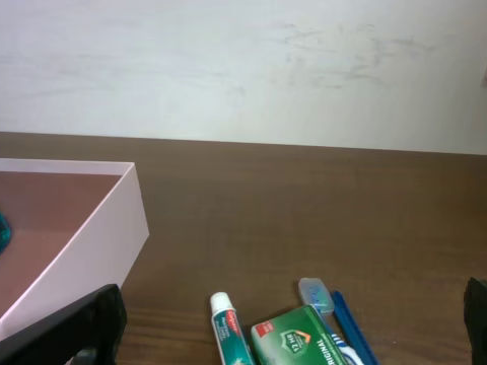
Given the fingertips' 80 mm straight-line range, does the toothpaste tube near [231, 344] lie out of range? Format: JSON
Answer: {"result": true}
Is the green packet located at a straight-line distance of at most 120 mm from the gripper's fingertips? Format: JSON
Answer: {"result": false}
